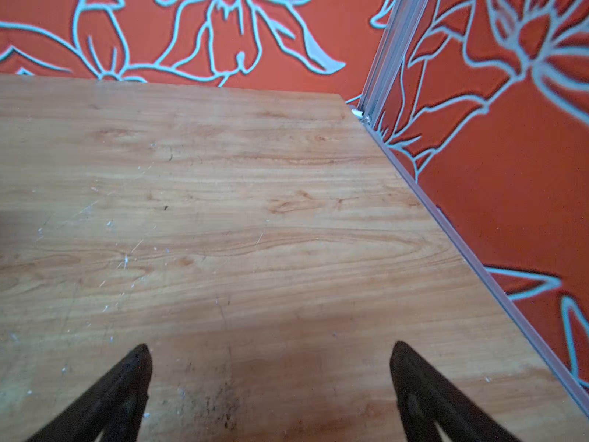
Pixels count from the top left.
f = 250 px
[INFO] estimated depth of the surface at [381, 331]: 196 millimeters
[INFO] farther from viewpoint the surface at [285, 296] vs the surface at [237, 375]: the surface at [285, 296]
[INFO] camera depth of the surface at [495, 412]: 177 millimeters
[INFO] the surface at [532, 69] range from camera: 273 millimeters
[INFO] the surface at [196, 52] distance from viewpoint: 375 millimeters
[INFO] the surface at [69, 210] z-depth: 204 millimeters
